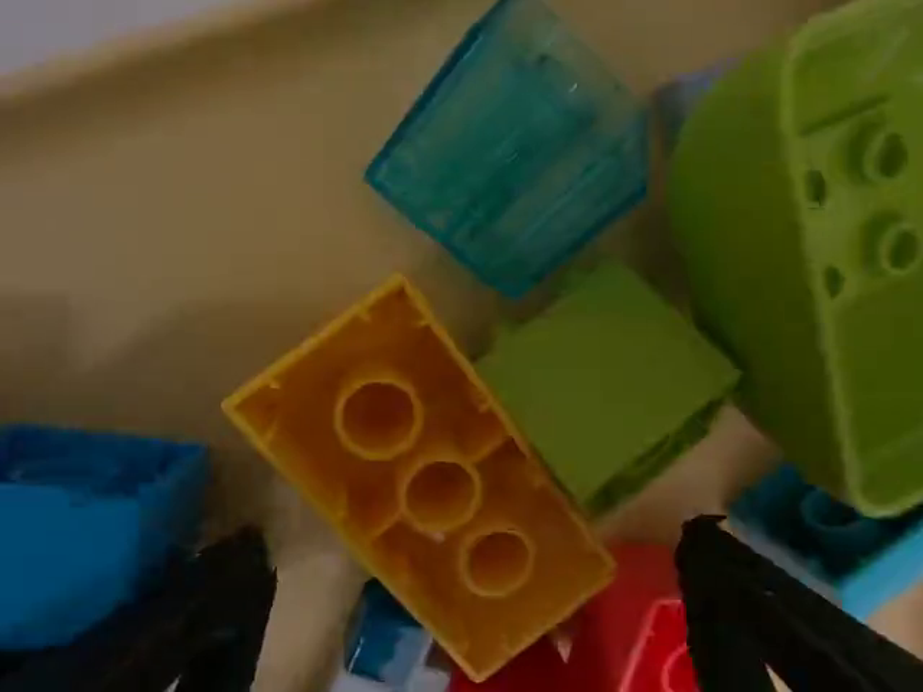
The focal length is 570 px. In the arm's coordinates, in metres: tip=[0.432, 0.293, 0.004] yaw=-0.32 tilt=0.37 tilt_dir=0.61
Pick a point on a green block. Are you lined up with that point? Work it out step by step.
Green block: at (613, 382)
Where the gripper would land: (475, 553)
Offset right in the picture ~ 0.022 m
Offset up in the picture ~ 0.029 m
Picture right, in the arm's axes = (cos(yaw), sin(yaw)) = (cos(-0.32), sin(-0.32)) = (0.949, -0.315)
Picture up, in the arm's axes = (-sin(yaw), cos(yaw)) = (0.315, 0.949)
Move = offset right * picture right + offset up * picture up = 0.022 * (0.949, -0.315) + 0.029 * (0.315, 0.949) = (0.030, 0.021) m
Target = tip + move = (0.432, 0.293) + (0.030, 0.021) = (0.462, 0.314) m
Length of the move = sqrt(0.030**2 + 0.021**2) = 0.037 m
Lined up (within 0.02 m)? 0.037 >= 0.02, so no
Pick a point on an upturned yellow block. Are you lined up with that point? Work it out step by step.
Upturned yellow block: at (411, 496)
Where the gripper would land: (475, 553)
Offset right in the picture ~ -0.011 m
Offset up in the picture ~ 0.011 m
Picture right, in the arm's axes = (cos(yaw), sin(yaw)) = (cos(-0.32), sin(-0.32)) = (0.949, -0.315)
Picture up, in the arm's axes = (-sin(yaw), cos(yaw)) = (0.315, 0.949)
Move = offset right * picture right + offset up * picture up = -0.011 * (0.949, -0.315) + 0.011 * (0.315, 0.949) = (-0.007, 0.014) m
Target = tip + move = (0.432, 0.293) + (-0.007, 0.014) = (0.425, 0.307) m
Length of the move = sqrt((-0.007)**2 + 0.014**2) = 0.016 m
Lined up (within 0.02 m)? 0.016 < 0.02, so yes
